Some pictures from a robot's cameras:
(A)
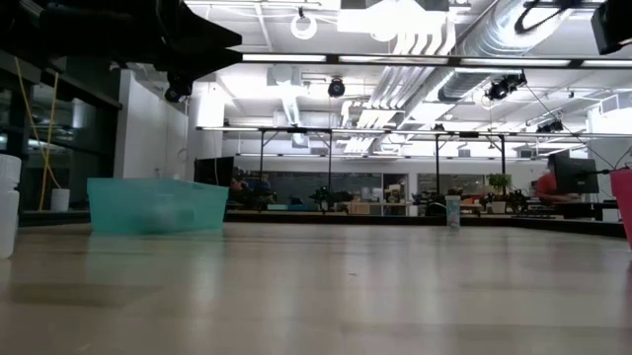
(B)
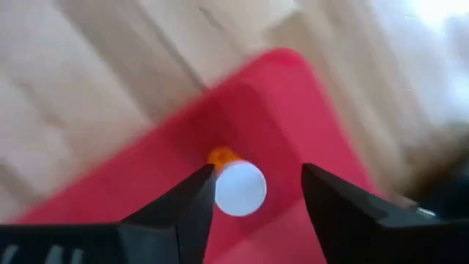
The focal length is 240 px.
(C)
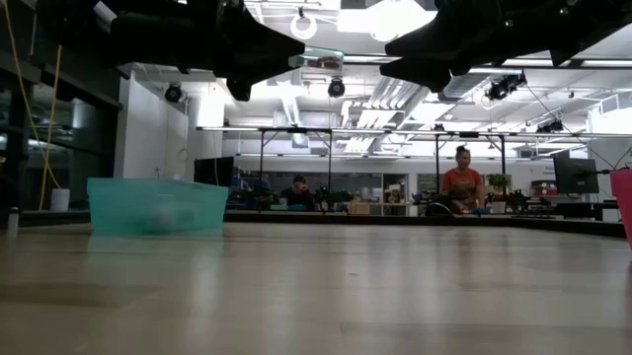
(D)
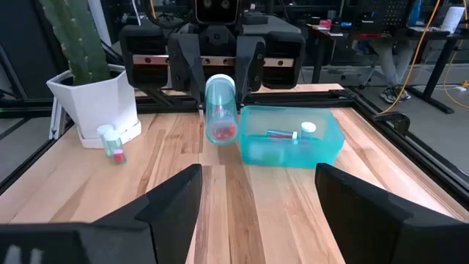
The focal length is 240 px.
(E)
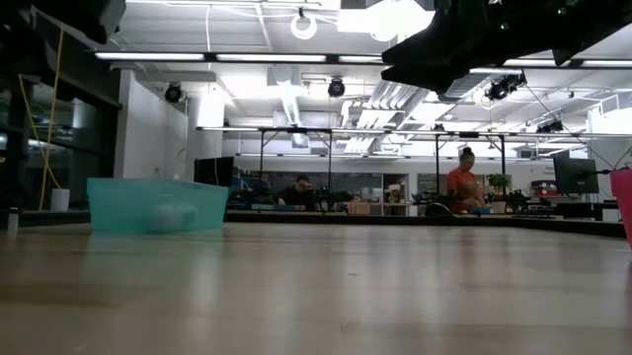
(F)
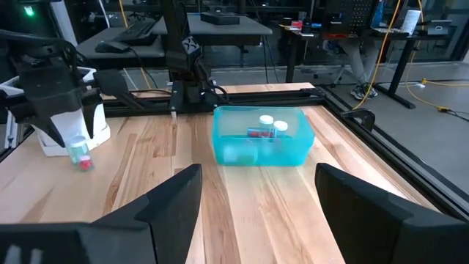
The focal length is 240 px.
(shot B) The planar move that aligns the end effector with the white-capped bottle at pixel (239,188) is 10mm left and 5mm down.
